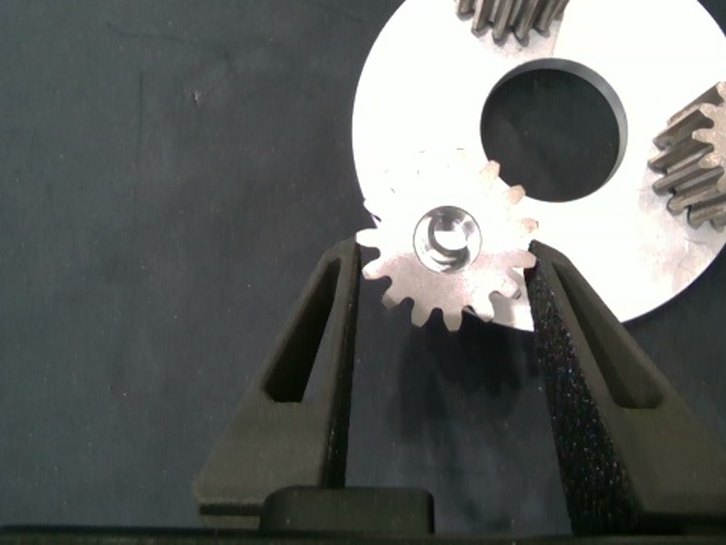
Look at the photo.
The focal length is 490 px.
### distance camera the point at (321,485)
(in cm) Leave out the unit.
6.6

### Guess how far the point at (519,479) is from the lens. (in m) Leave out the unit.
0.166

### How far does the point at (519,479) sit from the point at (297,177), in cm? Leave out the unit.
13.1

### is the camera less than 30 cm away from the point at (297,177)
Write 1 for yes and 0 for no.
1

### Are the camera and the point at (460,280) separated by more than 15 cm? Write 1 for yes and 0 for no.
0

